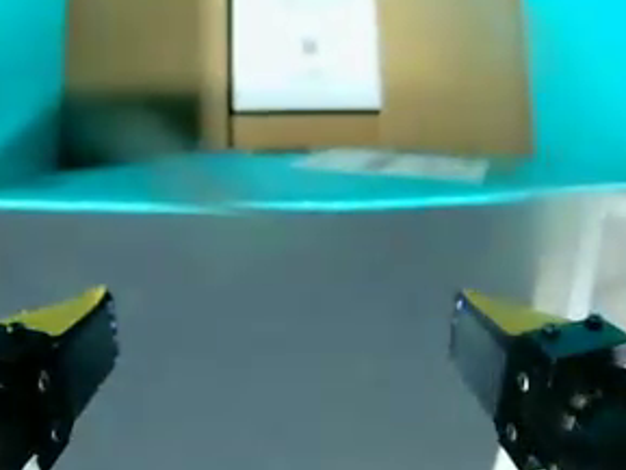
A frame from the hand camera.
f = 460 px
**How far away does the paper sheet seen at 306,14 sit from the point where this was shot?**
31.9 cm

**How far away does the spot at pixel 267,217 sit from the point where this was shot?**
35.4 cm

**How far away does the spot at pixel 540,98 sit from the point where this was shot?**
33.2 cm

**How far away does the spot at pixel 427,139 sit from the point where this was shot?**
34.7 cm

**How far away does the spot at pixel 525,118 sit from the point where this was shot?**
34.8 cm

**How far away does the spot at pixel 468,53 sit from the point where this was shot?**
33.4 cm

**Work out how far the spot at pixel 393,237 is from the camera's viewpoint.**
36.4 cm

